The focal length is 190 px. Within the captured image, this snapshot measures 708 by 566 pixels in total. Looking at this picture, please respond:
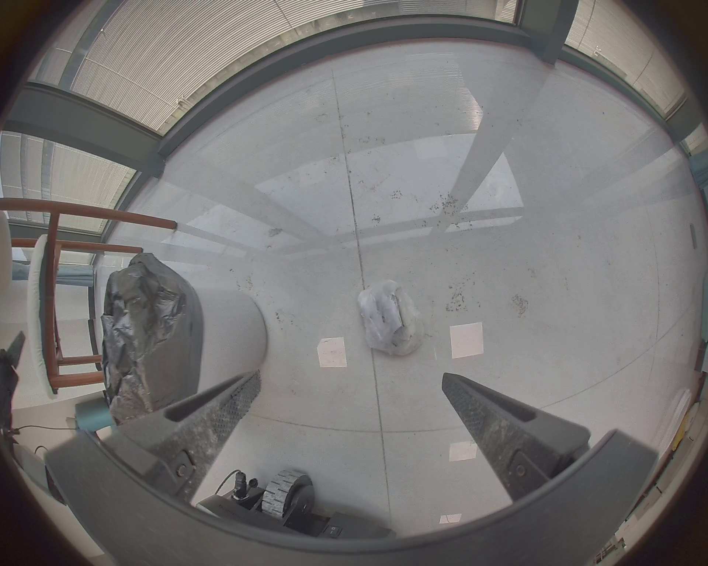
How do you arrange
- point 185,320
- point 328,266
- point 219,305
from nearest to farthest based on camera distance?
point 185,320
point 219,305
point 328,266

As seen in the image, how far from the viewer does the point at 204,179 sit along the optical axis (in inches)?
17.13

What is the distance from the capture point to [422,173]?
0.29 meters

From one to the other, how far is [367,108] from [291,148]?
0.19 meters

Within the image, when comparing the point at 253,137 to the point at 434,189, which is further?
the point at 253,137

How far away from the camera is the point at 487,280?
0.859ft

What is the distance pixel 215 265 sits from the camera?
15.75 inches

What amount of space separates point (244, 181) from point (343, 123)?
0.26 metres

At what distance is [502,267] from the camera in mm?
255

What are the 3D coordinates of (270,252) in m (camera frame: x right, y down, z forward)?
(-0.163, -0.061, 0.359)

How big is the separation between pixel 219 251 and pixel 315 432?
45.8 centimetres

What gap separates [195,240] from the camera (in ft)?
1.40

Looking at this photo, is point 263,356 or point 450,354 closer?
point 450,354

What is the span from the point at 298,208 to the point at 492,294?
0.37 meters

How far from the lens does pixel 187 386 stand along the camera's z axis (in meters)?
0.17

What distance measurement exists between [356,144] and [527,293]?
40.3 centimetres

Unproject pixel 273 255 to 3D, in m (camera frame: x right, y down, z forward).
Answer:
(-0.155, -0.054, 0.357)

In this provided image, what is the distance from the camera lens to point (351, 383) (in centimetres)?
31.3

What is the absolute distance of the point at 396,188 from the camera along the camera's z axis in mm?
302

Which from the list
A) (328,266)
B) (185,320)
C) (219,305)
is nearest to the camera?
(185,320)

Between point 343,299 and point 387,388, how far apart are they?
0.17 meters

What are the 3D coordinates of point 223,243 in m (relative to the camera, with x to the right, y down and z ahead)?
(-0.308, -0.095, 0.396)

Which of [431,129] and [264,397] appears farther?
[264,397]
